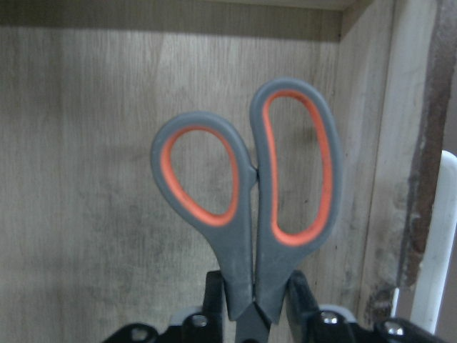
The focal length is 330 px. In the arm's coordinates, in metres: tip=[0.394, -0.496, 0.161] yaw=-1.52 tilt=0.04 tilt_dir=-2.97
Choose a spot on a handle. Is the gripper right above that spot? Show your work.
Handle: pixel (286, 248)
Spot straight below the gripper: (254, 292)
Gap right in the picture ≈ 0.013 m
Gap up in the picture ≈ 0.026 m
Picture right, in the arm's axes = (cos(yaw), sin(yaw)) = (cos(-1.52), sin(-1.52)) = (0.051, -0.999)
Picture up, in the arm's axes = (-sin(yaw), cos(yaw)) = (0.999, 0.051)
Move = gap right × picture right + gap up × picture up = 0.013 × (0.051, -0.999) + 0.026 × (0.999, 0.051) = (0.027, -0.012) m
New position = tip + move = (0.394, -0.496) + (0.027, -0.012) = (0.421, -0.508) m
Distance to move = √(0.027² + (-0.012)²) = 0.030 m
Lined up (within 0.02 m)? 0.030 ≥ 0.02, so no
